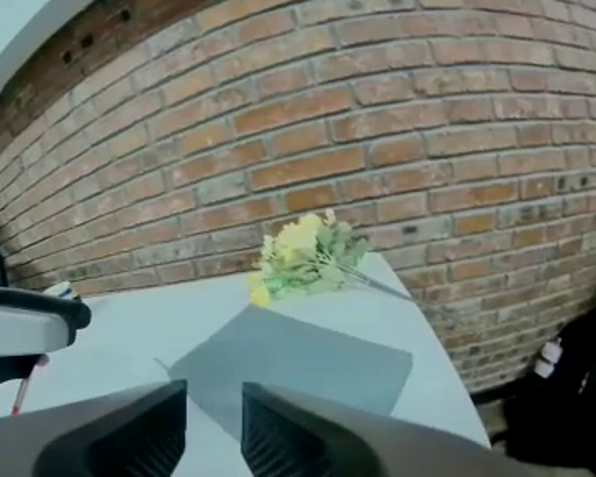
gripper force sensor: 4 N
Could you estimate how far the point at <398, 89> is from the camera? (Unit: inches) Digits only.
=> 18.2
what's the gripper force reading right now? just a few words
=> it's 4 N
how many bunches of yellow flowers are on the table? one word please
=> one
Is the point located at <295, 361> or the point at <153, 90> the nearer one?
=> point located at <295, 361>
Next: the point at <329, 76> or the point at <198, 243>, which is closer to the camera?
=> point at <329, 76>
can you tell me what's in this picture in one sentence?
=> a bunch of yellow artificial-looking flowers and a flat grey sheet are on a white table by a brick wall, with the gripper's dark jaws in front.
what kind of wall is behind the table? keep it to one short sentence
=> it's a brick wall.
